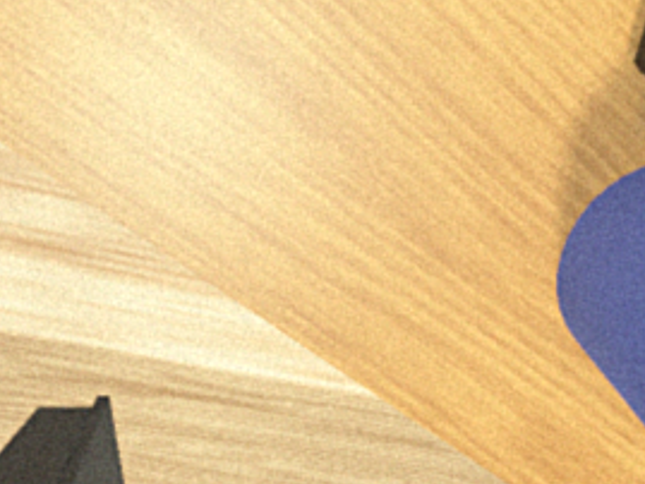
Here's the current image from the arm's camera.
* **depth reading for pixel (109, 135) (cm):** 32
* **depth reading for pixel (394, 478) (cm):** 131
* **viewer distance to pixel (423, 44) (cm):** 32
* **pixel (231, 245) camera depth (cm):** 34
